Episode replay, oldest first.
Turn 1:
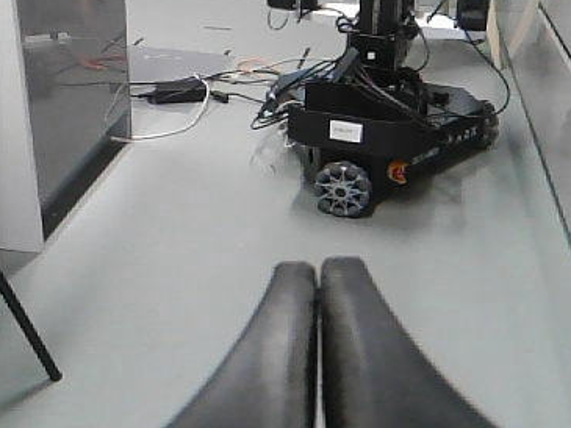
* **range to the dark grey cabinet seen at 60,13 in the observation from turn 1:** 1.75 metres
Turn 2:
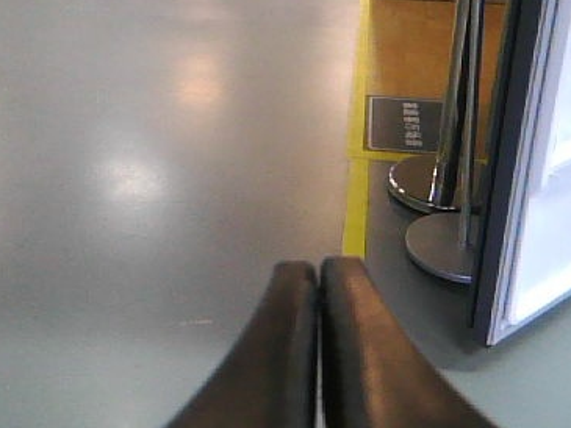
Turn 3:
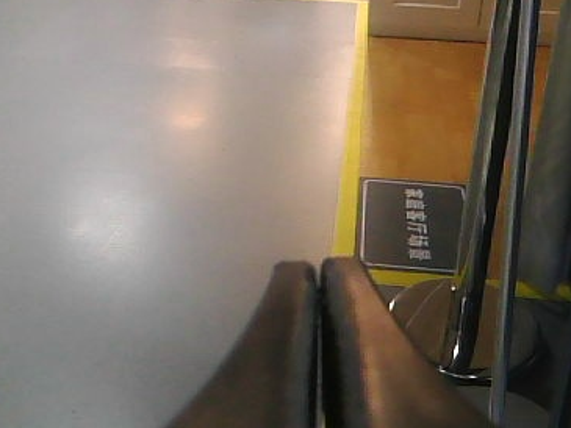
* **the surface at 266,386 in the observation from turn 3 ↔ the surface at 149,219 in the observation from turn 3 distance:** 1.90 metres
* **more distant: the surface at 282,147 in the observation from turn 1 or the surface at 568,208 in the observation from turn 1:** the surface at 282,147 in the observation from turn 1
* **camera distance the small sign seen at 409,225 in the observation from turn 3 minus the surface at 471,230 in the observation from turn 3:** 0.52 metres
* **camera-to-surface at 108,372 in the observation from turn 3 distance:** 1.49 metres
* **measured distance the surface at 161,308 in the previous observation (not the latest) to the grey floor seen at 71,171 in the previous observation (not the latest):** 0.68 metres
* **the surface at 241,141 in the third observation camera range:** 2.36 metres
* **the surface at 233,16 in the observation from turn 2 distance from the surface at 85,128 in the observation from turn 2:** 1.30 metres
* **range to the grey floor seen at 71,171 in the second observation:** 2.13 metres
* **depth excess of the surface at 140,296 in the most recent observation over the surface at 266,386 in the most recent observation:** 1.61 metres
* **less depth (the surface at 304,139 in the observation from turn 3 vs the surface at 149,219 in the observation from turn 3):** the surface at 149,219 in the observation from turn 3
